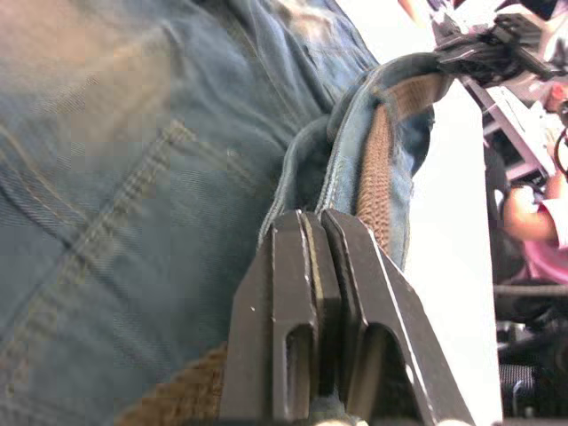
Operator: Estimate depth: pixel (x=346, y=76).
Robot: Somewhere near 34.0 cm.
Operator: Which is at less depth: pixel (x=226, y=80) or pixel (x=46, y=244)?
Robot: pixel (x=46, y=244)
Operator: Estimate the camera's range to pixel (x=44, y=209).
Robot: Estimated at 14.0 cm.
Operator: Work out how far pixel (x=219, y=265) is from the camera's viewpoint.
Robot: About 17.7 cm from the camera.
